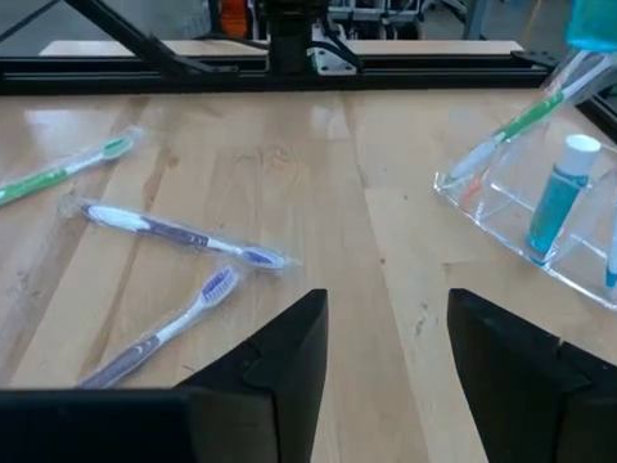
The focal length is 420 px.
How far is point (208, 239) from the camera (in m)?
0.324
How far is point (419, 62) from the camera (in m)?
0.572
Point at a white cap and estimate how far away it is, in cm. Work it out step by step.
Location: (581, 149)
Edges: (572, 175), (586, 136)
Span in the image = √((586 − 572)² + (175 − 136)²) = 41 px
True span ≈ 2.9 cm
Depth = focal length × true span ÷ span in the image = 420 × 2.9 ÷ 41 = 29.7 cm
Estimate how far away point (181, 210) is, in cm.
35.4
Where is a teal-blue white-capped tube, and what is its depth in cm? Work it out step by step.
Location: (567, 181)
Edges: (536, 250), (588, 137)
Span in the image = √((588 − 536)² + (250 − 137)²) = 124 px
True span ≈ 9.2 cm
Depth = focal length × true span ÷ span in the image = 420 × 9.2 ÷ 124 = 31.2 cm
